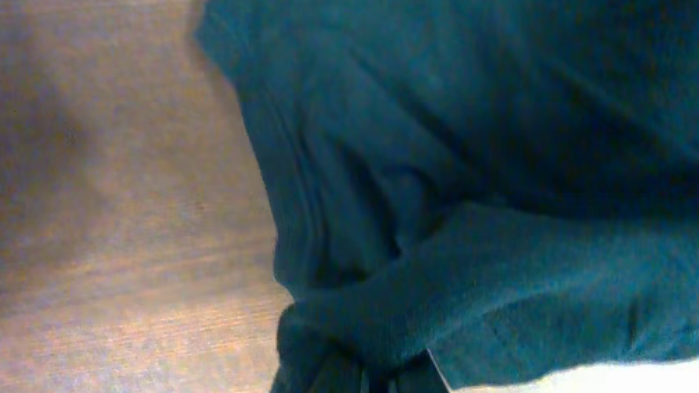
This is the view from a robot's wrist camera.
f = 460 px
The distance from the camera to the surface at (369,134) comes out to 256 millimeters.
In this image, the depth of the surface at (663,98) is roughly 240 millimeters.
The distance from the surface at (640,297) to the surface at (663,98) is 111 millimeters.
